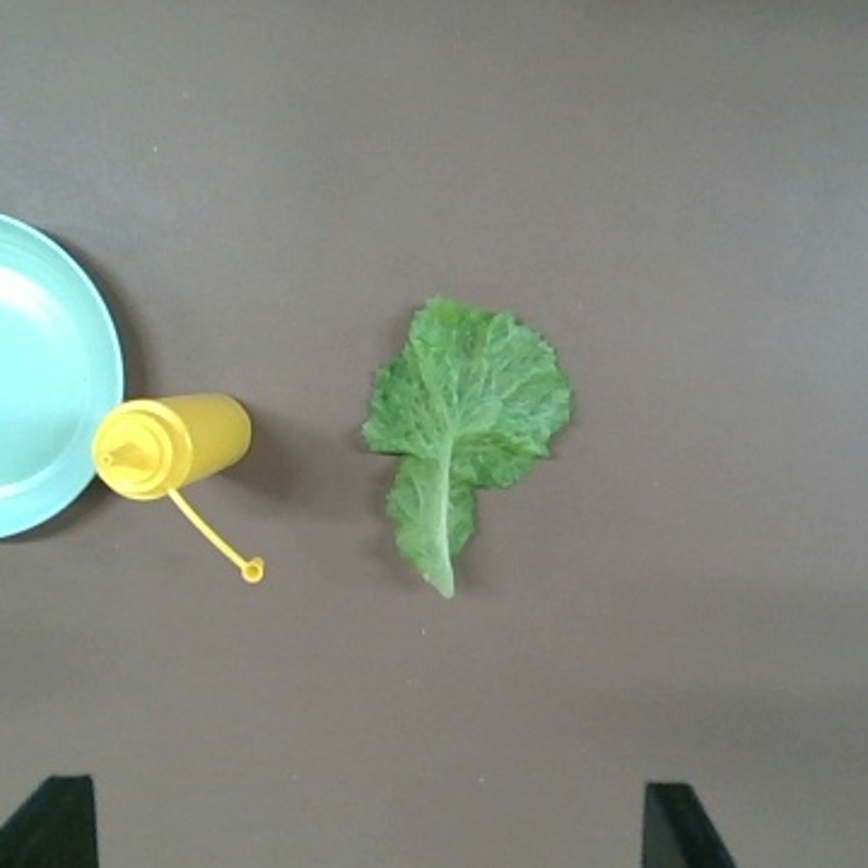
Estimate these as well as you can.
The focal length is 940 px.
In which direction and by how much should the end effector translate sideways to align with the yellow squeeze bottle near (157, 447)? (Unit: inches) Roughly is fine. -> left 5in
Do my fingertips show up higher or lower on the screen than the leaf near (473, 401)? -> lower
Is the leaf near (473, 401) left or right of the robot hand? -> right
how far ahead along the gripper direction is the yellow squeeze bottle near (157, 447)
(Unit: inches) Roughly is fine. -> about 11in
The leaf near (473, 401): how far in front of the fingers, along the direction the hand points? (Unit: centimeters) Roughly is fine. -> about 40cm
